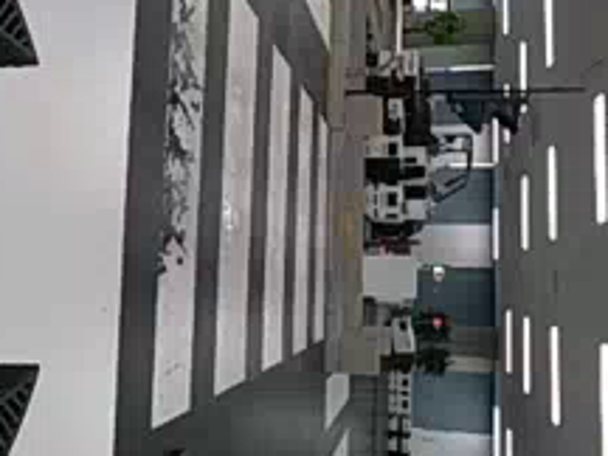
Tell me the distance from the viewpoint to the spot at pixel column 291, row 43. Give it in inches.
Approximately 188.0 inches.
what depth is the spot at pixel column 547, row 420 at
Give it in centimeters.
Approximately 866.5 centimeters.
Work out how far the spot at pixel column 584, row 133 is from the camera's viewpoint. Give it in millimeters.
Approximately 6801 millimeters.
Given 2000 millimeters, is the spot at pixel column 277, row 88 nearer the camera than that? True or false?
False.
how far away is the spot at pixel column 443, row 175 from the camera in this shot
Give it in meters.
Approximately 14.547 meters.
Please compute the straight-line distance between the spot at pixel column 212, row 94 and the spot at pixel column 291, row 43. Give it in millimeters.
Approximately 1956 millimeters.
